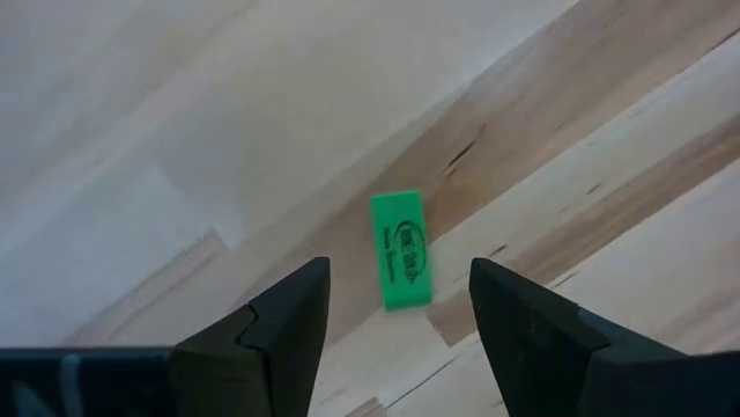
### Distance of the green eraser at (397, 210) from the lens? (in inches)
5.6

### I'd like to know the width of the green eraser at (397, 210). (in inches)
0.7

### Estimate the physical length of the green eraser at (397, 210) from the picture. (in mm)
46

